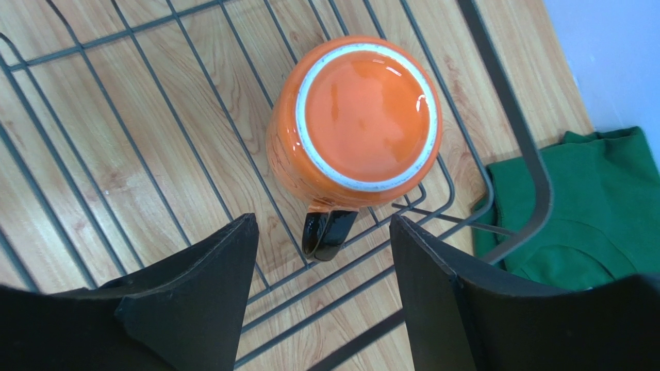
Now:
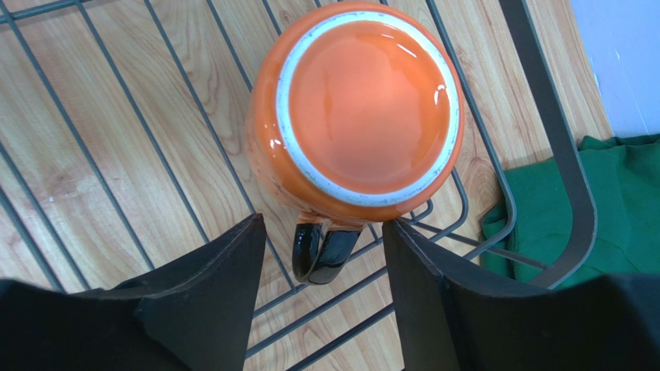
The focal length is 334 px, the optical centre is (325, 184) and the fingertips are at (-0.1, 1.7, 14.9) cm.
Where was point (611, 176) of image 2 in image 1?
[590, 166]
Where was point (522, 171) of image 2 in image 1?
[507, 163]
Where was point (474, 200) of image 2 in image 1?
[465, 190]
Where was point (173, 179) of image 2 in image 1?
[206, 174]
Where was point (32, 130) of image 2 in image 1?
[92, 136]
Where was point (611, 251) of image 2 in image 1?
[594, 234]
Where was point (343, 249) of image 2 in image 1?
[344, 228]
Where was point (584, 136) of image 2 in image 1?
[566, 131]
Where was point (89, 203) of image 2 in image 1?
[136, 196]
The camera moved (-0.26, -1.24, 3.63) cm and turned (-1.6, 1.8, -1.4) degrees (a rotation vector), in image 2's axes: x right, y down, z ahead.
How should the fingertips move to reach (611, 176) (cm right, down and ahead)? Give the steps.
Same point in image 1: (590, 166)
Lens distortion: small
Corrected for the turn = (590, 166) rotated by (1.6, -1.8, 1.4) degrees = (574, 163)
Disparity in x = 574 - 611 = -37 px
Pixels from centre = 574 - 325 = 249 px
Depth = (focal length * move right - pixels from centre * move ahead) / disparity = (334 * (-0.26) - 249 * 3.63) / (-37) = (-86.84 - 903.87) / (-37) = -990.71 / (-37) = 26.8 cm
Right of the camera: about 23.3 cm
Down from the camera: about -0.6 cm
From the fingertips = (right, down, depth) - fingertips = (23.3, -0.6, 26.8) - (-0.1, 1.7, 14.9) = (23.4, -2.3, 11.9) cm
Would the fingertips close on that exact spot? no
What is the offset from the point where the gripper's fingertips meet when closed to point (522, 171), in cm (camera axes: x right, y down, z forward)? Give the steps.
Same point in image 1: (507, 163)
Lens distortion: small
Corrected for the turn = (507, 163) rotated by (1.6, -1.8, 1.4) degrees = (495, 158)
Disparity in x = 495 - 522 = -27 px
Pixels from centre = 495 - 325 = 170 px
Depth = (focal length * move right - pixels from centre * move ahead) / disparity = (334 * (-0.26) - 170 * 3.63) / (-27) = (-86.84 - 617.1) / (-27) = -703.94 / (-27) = 26.1 cm
Right of the camera = (x - centre x) * depth / focal length = (522 - 325) * 26.1 / 334 = 15.4 cm
Down from the camera = (y - centre y) * depth / focal length = (171 - 184) * 26.1 / 334 = -1.0 cm
From the fingertips = (right, down, depth) - fingertips = (15.4, -1.0, 26.1) - (-0.1, 1.7, 14.9) = (15.5, -2.7, 11.2) cm
Would the fingertips close on that exact spot? no
